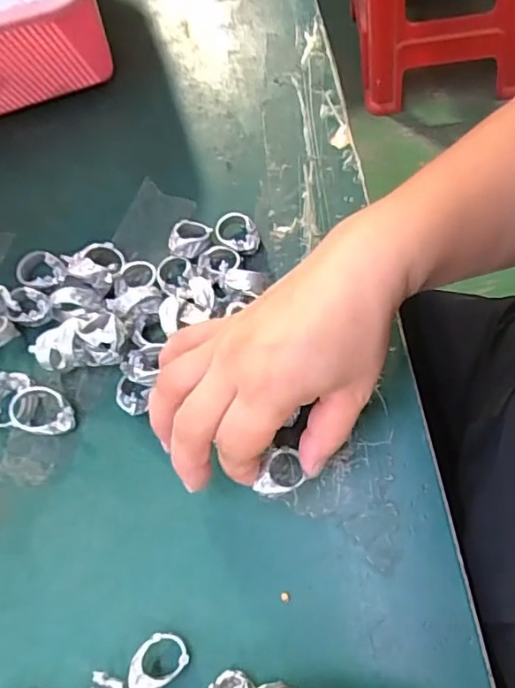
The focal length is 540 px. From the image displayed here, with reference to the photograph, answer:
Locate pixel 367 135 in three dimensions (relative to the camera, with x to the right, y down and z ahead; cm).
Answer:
(27.9, -47.3, 125.6)

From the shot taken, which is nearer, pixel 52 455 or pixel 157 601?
pixel 157 601

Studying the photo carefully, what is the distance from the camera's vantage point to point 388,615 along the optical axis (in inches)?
10.35

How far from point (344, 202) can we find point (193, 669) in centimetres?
28.6

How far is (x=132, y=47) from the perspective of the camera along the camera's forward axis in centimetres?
45.4

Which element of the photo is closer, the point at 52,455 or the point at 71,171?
the point at 52,455

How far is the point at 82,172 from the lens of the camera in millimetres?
432

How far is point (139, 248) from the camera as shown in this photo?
393 millimetres

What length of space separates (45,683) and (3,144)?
0.35 m

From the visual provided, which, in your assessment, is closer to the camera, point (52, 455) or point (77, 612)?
point (77, 612)

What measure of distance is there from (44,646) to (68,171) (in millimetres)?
302

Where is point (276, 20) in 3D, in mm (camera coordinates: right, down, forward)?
(26, -239, 433)

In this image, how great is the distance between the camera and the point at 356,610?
27.0 centimetres

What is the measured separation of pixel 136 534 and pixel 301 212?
0.717ft

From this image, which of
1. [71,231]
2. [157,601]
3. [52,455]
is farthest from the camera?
[71,231]

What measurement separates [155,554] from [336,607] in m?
0.10

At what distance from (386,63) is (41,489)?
1126 mm

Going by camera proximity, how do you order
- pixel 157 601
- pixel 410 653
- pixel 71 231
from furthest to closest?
1. pixel 71 231
2. pixel 157 601
3. pixel 410 653

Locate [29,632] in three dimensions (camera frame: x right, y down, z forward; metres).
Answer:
(-0.111, 0.156, 0.322)

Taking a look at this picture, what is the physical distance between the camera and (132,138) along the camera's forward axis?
428mm

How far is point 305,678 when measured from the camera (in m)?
0.27

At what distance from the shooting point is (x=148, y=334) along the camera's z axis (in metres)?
0.36

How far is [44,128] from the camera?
45.3 cm
